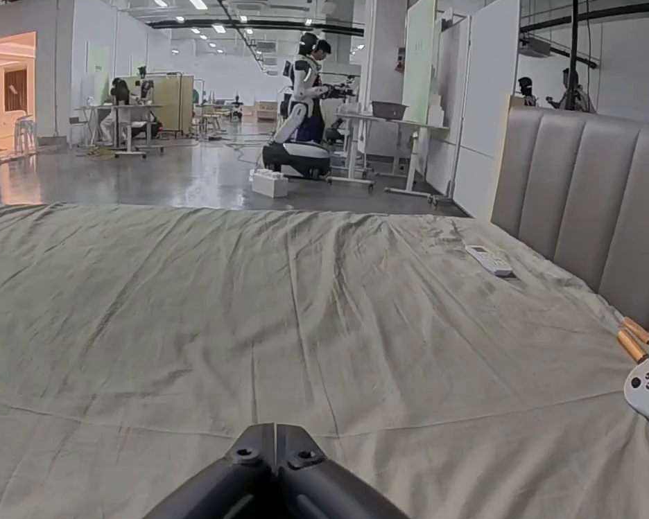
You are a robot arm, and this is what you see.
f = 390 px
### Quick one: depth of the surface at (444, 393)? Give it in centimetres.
approx. 41.0 cm

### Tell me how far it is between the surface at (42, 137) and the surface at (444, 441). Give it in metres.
approx. 7.705 m

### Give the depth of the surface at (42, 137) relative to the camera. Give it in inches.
approx. 220.2 in

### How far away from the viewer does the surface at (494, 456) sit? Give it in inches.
approx. 12.8 in

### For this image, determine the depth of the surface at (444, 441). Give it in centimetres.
approx. 34.1 cm

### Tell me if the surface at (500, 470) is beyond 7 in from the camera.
yep

